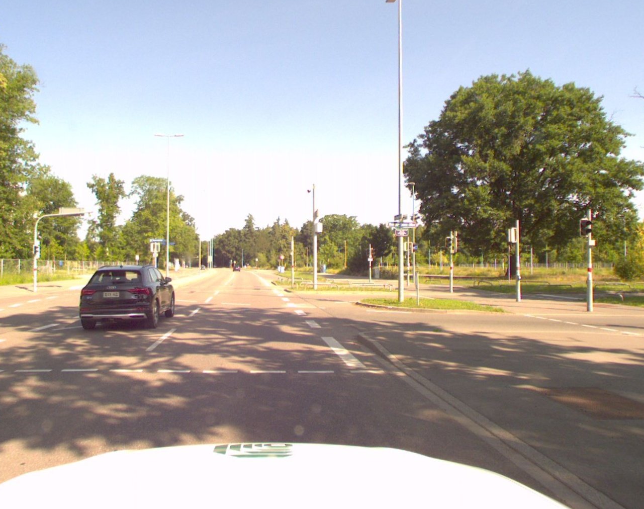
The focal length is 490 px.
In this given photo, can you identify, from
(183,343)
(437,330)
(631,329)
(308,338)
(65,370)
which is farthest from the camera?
(631,329)

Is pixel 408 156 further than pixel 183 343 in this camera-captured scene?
Yes

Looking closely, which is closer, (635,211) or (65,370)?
(65,370)

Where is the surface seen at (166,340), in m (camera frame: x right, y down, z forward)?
(-3.18, 1.71, 9.47)

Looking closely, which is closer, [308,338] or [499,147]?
[308,338]

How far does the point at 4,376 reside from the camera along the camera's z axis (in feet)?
19.9

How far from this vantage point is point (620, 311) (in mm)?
18349

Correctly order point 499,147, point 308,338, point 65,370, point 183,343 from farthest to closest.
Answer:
point 499,147, point 308,338, point 183,343, point 65,370

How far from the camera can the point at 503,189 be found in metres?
48.2

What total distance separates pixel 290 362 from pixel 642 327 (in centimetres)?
1034

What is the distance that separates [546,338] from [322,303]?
31.9 ft

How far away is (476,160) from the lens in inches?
1770

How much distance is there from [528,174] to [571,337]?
1494 inches

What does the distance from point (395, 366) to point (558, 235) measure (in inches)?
1669

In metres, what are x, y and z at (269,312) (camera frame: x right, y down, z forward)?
(-1.82, 1.84, 15.69)

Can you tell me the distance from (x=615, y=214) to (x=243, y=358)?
4871 centimetres

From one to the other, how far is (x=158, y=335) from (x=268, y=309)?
6753mm

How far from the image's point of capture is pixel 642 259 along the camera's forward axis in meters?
42.7

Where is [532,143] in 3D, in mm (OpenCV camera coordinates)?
(16796, -9010, 43698)

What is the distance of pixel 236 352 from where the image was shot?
8.29m

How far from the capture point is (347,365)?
7537 millimetres

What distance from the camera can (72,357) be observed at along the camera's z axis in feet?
24.6

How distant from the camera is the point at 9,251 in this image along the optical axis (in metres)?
46.6
